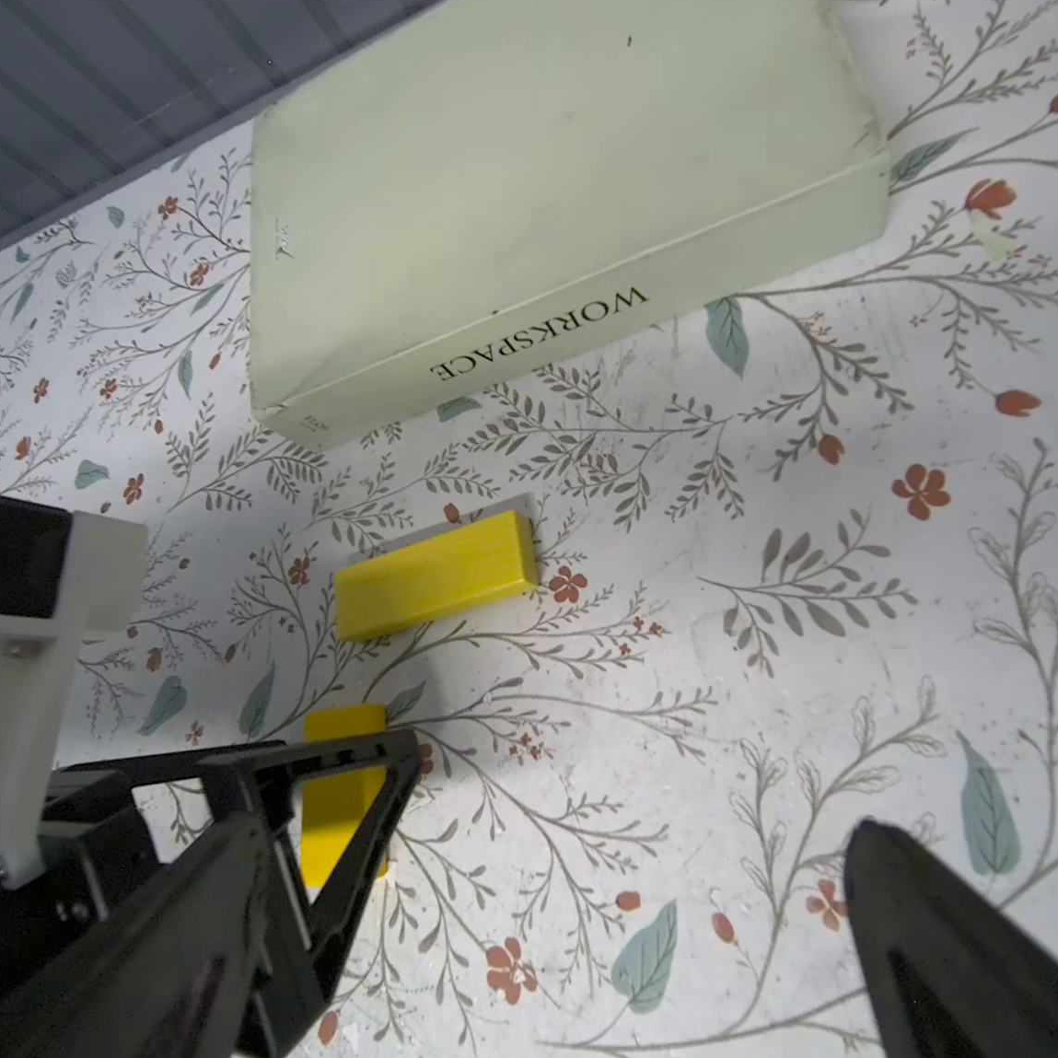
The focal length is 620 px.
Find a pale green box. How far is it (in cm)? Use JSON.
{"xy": [605, 142], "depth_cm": 24.5}
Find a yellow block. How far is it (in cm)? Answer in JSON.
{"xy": [470, 568], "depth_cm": 24.8}
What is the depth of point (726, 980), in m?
0.19
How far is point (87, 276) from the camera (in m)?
0.44
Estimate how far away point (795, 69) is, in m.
0.22
